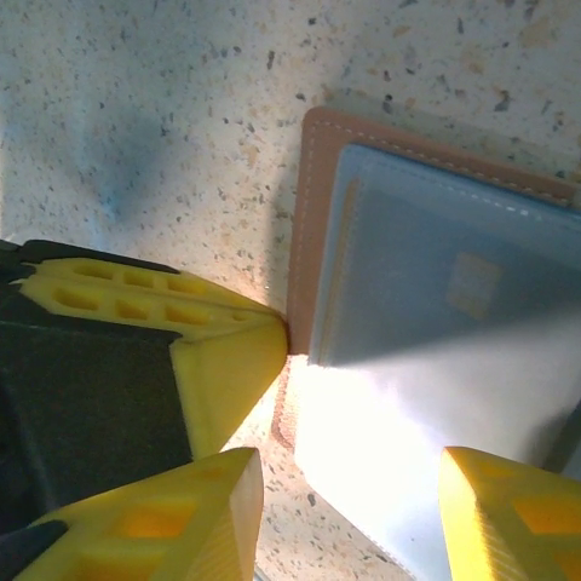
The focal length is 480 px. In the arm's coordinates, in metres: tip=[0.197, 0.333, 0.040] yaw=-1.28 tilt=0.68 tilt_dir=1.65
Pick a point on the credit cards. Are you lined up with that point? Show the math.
Credit cards: at (475, 291)
Spot straight below the gripper: (405, 423)
Offset right in the picture ≈ 0.013 m
Offset up in the picture ≈ 0.035 m
Picture right, in the arm's axes = (cos(yaw), sin(yaw)) = (cos(-1.28), sin(-1.28)) = (0.287, -0.958)
Picture up, in the arm's axes = (-sin(yaw), cos(yaw)) = (0.958, 0.287)
Move = offset right · picture right + offset up · picture up = 0.013 · (0.287, -0.958) + 0.035 · (0.958, 0.287) = (0.037, -0.002) m
Goal = tip + move = (0.197, 0.333) + (0.037, -0.002) = (0.234, 0.331) m
Length of the move = √(0.037² + (-0.002)²) = 0.037 m
Lined up (within 0.02 m)? 0.037 ≥ 0.02, so no
